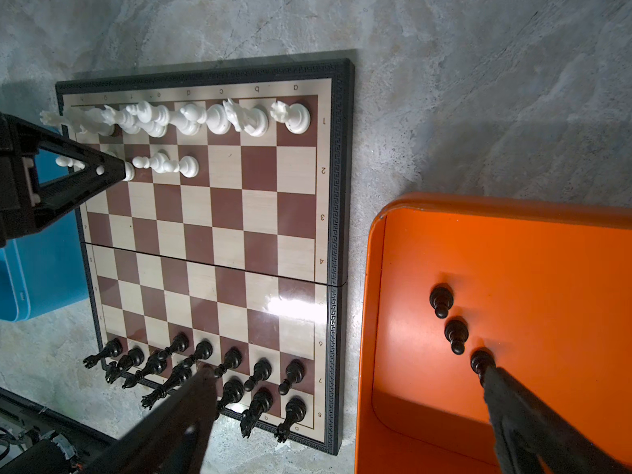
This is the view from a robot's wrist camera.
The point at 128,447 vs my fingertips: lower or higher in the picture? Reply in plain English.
In the picture, the point at 128,447 appears lower than the fingertips.
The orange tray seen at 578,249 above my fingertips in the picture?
Yes.
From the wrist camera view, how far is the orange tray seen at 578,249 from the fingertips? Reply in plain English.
It measures 15.8 centimeters.
